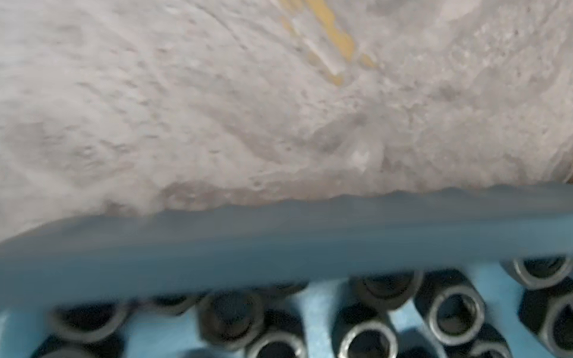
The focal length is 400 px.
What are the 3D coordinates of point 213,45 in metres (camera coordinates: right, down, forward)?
(-0.019, -0.034, 0.109)

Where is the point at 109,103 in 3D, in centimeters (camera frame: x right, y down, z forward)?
(-4.6, -1.9, 11.1)

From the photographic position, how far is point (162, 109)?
0.11m

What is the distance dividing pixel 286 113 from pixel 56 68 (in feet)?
0.20

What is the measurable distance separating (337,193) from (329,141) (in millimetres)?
15

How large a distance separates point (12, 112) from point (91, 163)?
2.2 cm

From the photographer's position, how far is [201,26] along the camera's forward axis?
0.353 ft

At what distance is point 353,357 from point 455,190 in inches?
2.12

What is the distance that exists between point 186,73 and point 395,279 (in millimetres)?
79

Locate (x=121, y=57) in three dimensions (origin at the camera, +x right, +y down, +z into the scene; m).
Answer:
(-0.042, -0.030, 0.109)

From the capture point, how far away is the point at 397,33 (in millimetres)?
109

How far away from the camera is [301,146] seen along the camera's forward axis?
0.378 ft

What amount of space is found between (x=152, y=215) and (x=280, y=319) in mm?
44

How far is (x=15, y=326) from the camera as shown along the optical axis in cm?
11.8

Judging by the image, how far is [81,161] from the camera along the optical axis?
0.11m

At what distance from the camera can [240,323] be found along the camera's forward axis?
11.4 centimetres

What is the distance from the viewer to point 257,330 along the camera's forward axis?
11.2cm

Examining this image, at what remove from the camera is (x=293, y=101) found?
11.2 centimetres
